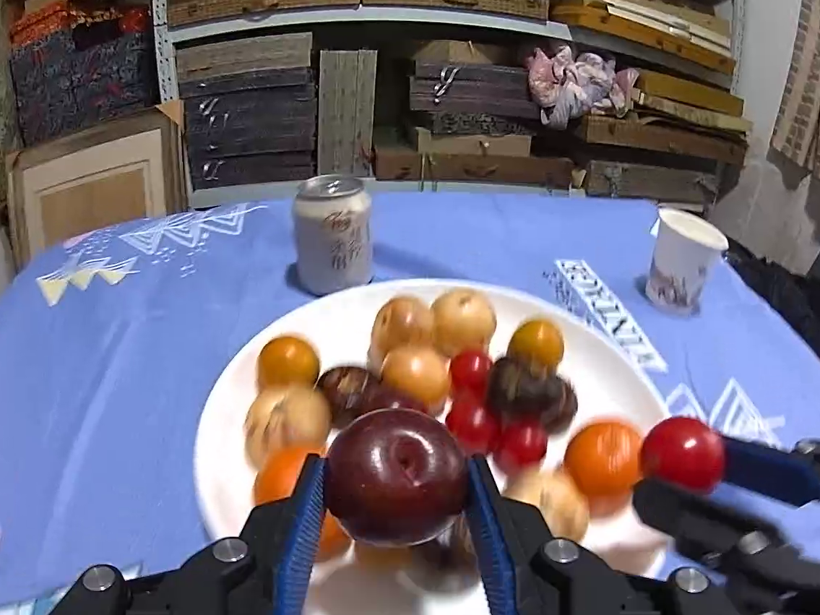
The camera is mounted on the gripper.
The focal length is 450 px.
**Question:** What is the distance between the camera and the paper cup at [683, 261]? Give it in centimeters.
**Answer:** 33

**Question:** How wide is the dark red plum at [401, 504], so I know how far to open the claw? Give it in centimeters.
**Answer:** 4

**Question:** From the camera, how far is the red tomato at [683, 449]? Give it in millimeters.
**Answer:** 116

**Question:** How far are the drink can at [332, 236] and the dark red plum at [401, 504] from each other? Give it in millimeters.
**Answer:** 267

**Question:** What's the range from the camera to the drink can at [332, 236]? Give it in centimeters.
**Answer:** 33

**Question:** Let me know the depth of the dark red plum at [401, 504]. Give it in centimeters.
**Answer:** 10

